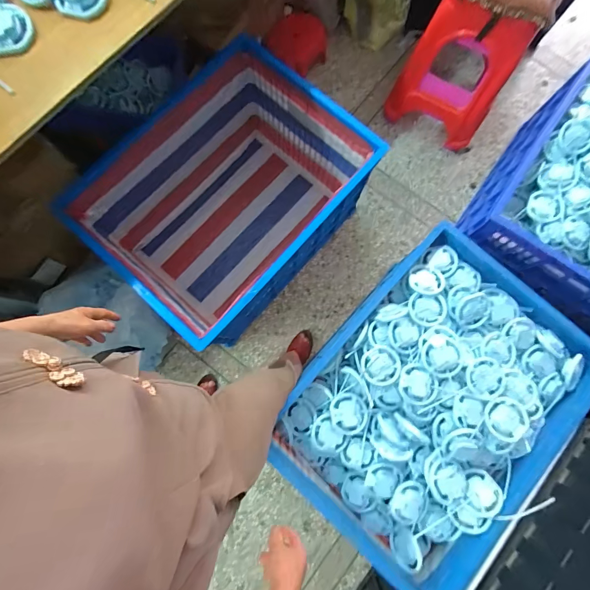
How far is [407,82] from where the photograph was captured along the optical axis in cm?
131.9

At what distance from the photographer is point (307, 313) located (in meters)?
1.326

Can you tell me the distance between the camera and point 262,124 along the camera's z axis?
4.415 ft

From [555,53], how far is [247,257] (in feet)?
6.189

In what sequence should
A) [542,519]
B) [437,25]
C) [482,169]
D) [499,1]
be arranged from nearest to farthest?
[542,519] → [499,1] → [437,25] → [482,169]

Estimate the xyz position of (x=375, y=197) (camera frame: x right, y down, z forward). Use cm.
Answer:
(35.8, -43.4, 140.3)

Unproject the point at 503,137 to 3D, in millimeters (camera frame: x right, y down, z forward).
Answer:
(1006, -759, 1523)

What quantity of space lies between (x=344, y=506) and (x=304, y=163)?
1.328m

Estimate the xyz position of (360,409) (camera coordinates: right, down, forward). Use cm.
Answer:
(17.9, 31.5, 87.0)

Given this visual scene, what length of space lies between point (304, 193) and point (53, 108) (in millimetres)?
911

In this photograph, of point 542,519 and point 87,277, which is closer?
point 542,519

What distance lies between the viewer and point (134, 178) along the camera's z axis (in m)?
1.181

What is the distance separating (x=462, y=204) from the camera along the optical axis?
147.0 cm

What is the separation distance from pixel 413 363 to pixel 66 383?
817 mm

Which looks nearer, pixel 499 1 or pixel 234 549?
pixel 499 1

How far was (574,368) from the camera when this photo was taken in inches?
35.49

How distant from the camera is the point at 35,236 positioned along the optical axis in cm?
112.1

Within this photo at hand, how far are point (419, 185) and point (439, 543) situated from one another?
131.0 centimetres

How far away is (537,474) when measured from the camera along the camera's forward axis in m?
0.847

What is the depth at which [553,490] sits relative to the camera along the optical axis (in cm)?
79.0

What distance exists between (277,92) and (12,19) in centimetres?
72.3

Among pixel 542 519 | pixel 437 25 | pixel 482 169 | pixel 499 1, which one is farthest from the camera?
pixel 482 169
